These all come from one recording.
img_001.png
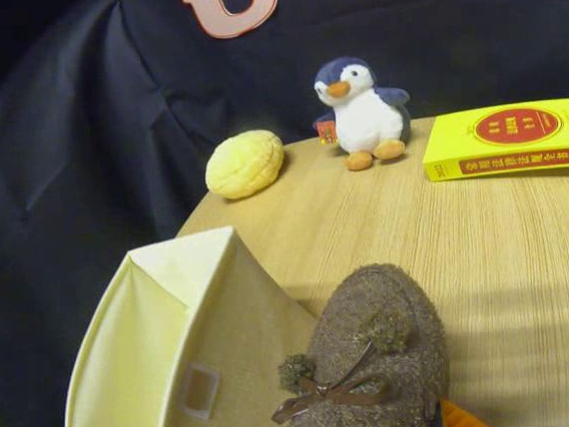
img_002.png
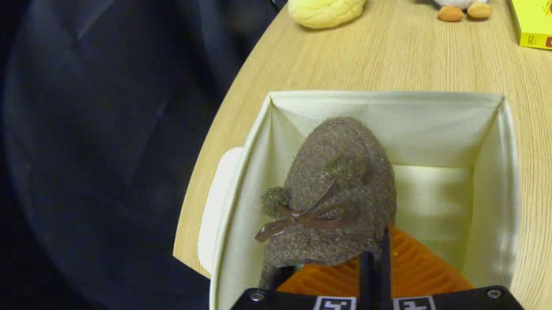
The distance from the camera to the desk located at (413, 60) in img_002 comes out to 0.35 m.
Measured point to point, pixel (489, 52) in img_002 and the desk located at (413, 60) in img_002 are 0.14 m apart.
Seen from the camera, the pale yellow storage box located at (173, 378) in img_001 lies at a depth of 0.17 m.
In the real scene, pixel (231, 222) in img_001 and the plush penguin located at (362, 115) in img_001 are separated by 0.33 m, point to point.
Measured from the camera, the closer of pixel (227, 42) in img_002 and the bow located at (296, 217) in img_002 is the bow located at (296, 217) in img_002.
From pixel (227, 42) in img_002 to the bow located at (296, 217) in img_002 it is 0.89 m.
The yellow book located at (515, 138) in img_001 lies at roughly 0.36 m from the camera.
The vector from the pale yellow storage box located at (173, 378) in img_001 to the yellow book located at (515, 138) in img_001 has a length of 0.48 m.
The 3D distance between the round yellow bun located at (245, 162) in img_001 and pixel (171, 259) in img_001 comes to 0.35 m.
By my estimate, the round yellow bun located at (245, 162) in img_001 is 0.64 m from the camera.
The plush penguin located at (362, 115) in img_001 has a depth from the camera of 0.53 m.
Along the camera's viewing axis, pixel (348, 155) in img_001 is 0.62 m out.
